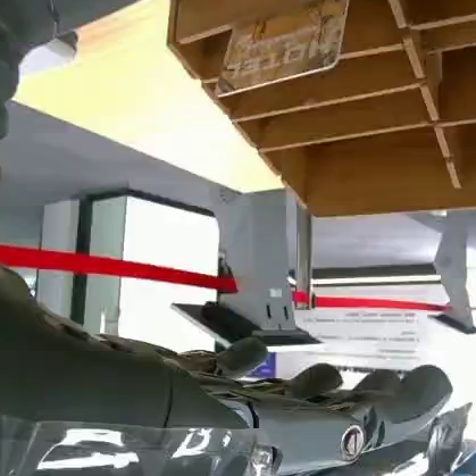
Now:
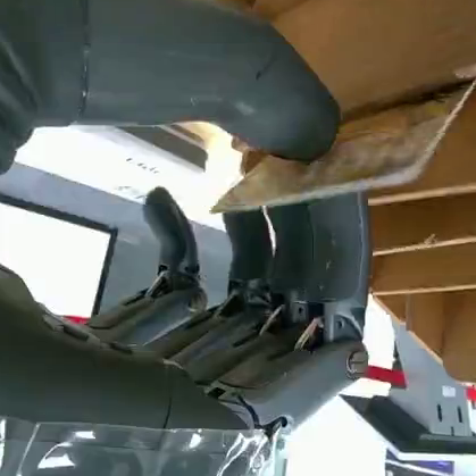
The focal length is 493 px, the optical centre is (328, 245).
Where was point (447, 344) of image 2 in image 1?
[309, 190]
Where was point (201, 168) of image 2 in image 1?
[75, 50]
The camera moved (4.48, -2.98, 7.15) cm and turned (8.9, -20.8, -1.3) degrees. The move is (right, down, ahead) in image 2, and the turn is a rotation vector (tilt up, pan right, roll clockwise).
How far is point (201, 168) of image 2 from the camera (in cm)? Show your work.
Same point in image 1: (75, 50)
Lens distortion: small
Without the rotation = (75, 50) rotated by (-8.9, 20.8, 1.3) degrees = (282, 147)
Parallax in x = 282 - 201 = 81 px
Pixels from centre = 282 - 328 = -46 px
Depth = (focal length * move right - pixels from centre * move ahead) / parallax = (493 * 4.48 - (-46) * 7.15) / 81 = (2208.64 - (-328.9)) / 81 = 2537.54 / 81 = 31.3 cm
